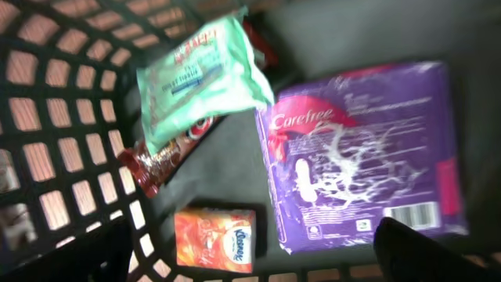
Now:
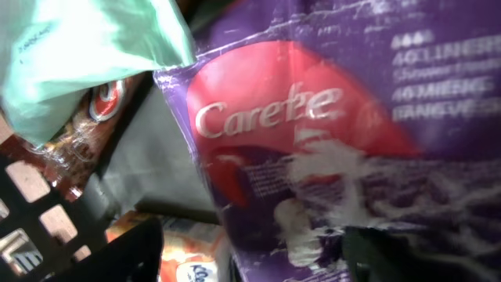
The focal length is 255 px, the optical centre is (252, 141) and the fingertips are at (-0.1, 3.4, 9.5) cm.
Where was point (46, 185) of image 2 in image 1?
[134, 185]
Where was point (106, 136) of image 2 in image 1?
[188, 152]
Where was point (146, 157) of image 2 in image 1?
[204, 168]
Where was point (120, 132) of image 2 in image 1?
[190, 152]
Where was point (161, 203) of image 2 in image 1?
[208, 199]
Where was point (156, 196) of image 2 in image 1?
[205, 195]
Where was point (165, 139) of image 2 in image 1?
[222, 155]
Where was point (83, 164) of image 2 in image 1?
[170, 168]
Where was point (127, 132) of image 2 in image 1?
[195, 152]
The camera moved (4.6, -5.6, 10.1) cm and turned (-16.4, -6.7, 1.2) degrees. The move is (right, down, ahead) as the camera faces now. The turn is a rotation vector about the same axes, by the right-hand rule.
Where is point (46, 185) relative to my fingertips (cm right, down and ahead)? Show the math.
In image 1: (134, 185)
Lens distortion: small
With the camera's turn undone = (134, 185) rotated by (16.4, 6.7, -1.2) degrees = (170, 113)
Disparity in x = 170 - 46 = 124 px
Pixels from centre = 170 - 252 = -82 px
Depth = (focal length * move right - pixels from centre * move ahead) / disparity = (255 * 4.6 - (-82) * 10.1) / 124 = (1173 - (-828.2)) / 124 = 2001.2 / 124 = 16.1 cm
Right of the camera ~ -13.2 cm
Down from the camera ~ 2.8 cm
From the fingertips = (right, down, depth) - fingertips = (-13.2, 2.8, 16.1) - (-0.1, 3.4, 9.5) = (-13.1, -0.6, 6.6) cm
Between the fingers? no
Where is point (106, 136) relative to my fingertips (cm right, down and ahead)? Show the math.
In image 1: (188, 152)
Lens distortion: small
With the camera's turn undone = (188, 152) rotated by (16.4, 6.7, -1.2) degrees = (217, 79)
Disparity in x = 217 - 106 = 111 px
Pixels from centre = 217 - 252 = -35 px
Depth = (focal length * move right - pixels from centre * move ahead) / disparity = (255 * 4.6 - (-35) * 10.1) / 111 = (1173 - (-353.5)) / 111 = 1526.5 / 111 = 13.8 cm
Right of the camera = (x - centre x) * depth / focal length = (106 - 252) * 13.8 / 255 = -7.9 cm
Down from the camera = (y - centre y) * depth / focal length = (136 - 141) * 13.8 / 255 = -0.3 cm
From the fingertips = (right, down, depth) - fingertips = (-7.9, -0.3, 13.8) - (-0.1, 3.4, 9.5) = (-7.8, -3.7, 4.3) cm
Between the fingers? no
